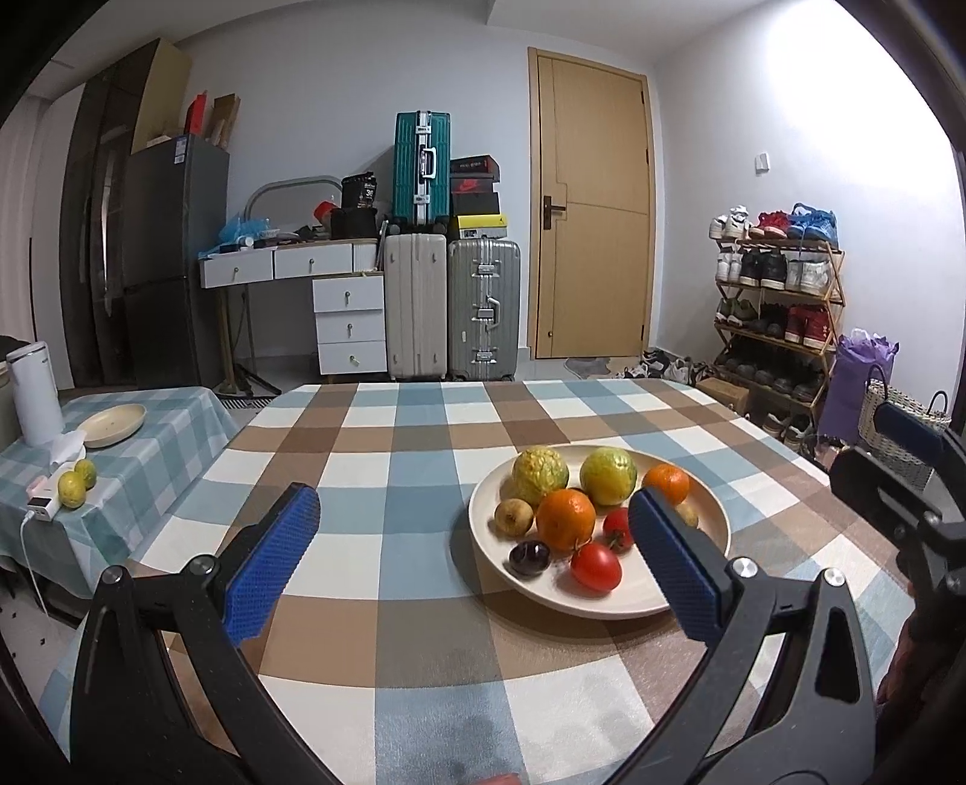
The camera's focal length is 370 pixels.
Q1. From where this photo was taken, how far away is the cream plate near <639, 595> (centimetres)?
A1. 18.8 cm

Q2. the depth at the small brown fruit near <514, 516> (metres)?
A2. 0.243 m

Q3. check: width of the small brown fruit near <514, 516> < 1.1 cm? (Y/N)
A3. N

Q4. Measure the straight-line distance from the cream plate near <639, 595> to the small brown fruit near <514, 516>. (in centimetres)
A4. 10.3 cm

